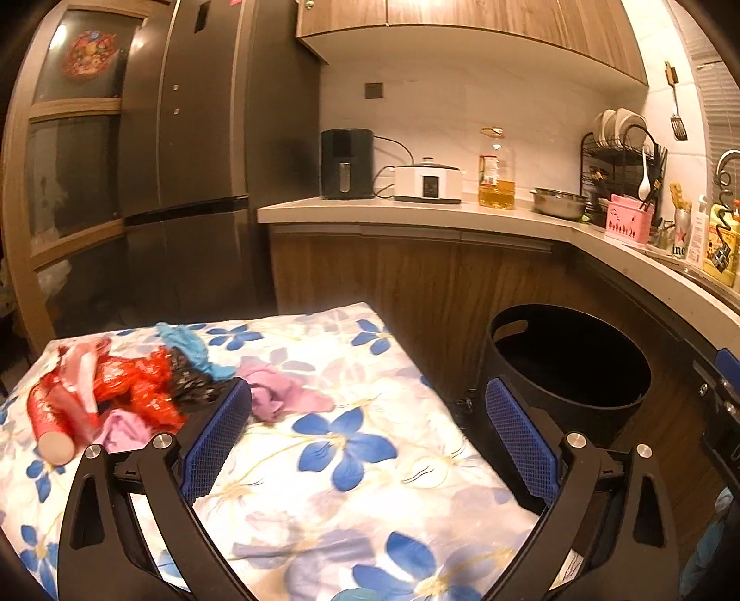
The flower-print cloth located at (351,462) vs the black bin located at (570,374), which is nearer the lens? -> The flower-print cloth
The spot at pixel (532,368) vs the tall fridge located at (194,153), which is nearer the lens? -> The spot at pixel (532,368)
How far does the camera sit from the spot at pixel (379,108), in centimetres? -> Around 113 centimetres
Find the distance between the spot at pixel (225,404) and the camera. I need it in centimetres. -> Around 9 centimetres
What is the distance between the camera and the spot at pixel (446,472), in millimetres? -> Around 222 millimetres
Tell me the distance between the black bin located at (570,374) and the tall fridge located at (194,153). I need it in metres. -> Around 1.09 metres
